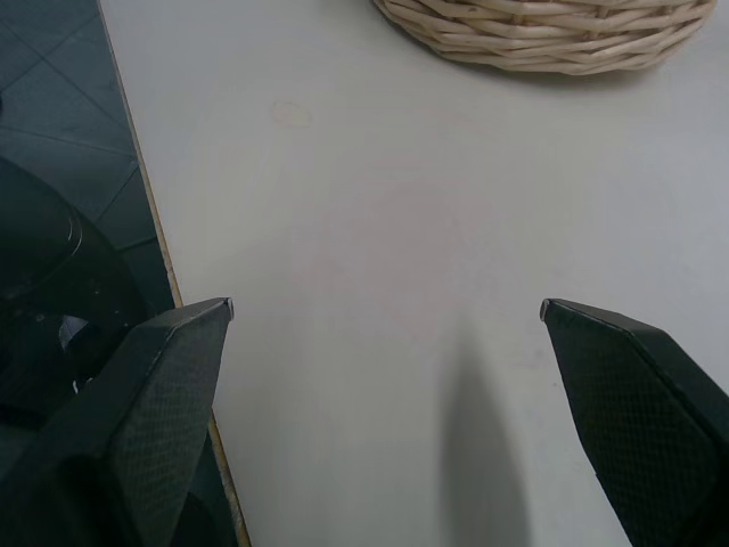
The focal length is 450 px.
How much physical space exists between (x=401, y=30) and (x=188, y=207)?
147mm

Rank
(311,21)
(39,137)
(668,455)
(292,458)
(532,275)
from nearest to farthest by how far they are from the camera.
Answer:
(668,455)
(292,458)
(532,275)
(311,21)
(39,137)

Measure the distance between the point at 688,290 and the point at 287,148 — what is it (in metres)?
0.151

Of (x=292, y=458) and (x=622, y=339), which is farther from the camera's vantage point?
(x=292, y=458)

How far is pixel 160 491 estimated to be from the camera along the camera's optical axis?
0.065m

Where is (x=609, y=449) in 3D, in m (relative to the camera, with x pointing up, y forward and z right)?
(-0.030, 0.076, 0.043)

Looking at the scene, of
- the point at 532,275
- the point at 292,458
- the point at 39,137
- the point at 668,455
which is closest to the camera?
the point at 668,455

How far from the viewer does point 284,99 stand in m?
0.193

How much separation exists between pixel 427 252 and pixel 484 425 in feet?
0.195

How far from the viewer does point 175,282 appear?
0.139 m

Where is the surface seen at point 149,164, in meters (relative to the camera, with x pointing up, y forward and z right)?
(0.040, 0.166, -0.078)

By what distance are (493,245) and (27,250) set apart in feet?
1.233

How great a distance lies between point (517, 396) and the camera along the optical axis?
12.3cm

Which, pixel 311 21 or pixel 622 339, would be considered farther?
pixel 311 21

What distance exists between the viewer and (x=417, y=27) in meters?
0.210

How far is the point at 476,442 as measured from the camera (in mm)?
115

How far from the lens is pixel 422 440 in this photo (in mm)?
114

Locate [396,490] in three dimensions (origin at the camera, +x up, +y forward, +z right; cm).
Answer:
(-5.2, 10.7, 0.9)

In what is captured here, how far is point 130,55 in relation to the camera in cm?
20.4

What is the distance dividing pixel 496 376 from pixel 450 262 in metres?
0.041

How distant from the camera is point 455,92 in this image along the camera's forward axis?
0.660 ft
